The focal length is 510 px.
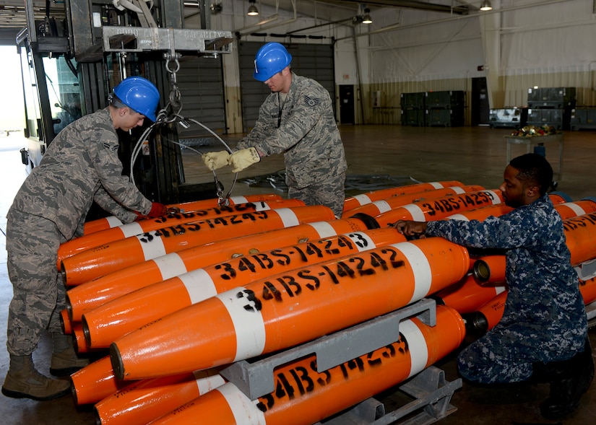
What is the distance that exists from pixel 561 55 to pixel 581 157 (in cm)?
999

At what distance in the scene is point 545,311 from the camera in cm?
295

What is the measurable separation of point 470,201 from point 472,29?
2101 cm

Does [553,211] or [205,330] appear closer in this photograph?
[205,330]

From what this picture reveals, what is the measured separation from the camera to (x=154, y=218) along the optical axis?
158 inches

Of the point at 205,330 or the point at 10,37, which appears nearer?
the point at 205,330

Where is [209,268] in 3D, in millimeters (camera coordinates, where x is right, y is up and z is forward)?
(-505, -319, 2904)

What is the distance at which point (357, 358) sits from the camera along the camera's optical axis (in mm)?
2777

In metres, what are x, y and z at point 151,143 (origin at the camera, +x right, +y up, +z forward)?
(-1.60, 0.75, 5.54)

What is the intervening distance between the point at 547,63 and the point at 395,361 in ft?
70.6

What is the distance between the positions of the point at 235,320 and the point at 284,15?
82.3 feet

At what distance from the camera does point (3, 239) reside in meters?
7.18

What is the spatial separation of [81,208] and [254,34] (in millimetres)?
22296

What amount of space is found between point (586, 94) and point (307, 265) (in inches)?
810

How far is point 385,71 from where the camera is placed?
27719mm

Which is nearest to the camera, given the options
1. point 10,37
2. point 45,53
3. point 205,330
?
point 205,330

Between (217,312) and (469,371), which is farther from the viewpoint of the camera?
(469,371)

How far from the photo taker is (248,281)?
2896 millimetres

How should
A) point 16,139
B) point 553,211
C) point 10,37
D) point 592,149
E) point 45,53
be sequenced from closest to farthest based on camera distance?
point 553,211
point 45,53
point 592,149
point 10,37
point 16,139

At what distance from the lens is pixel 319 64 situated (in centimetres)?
2678

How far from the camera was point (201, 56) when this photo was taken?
417cm

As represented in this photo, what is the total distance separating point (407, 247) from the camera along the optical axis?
3.04 meters

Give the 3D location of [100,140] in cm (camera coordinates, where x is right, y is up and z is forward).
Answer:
(-131, 48, 335)
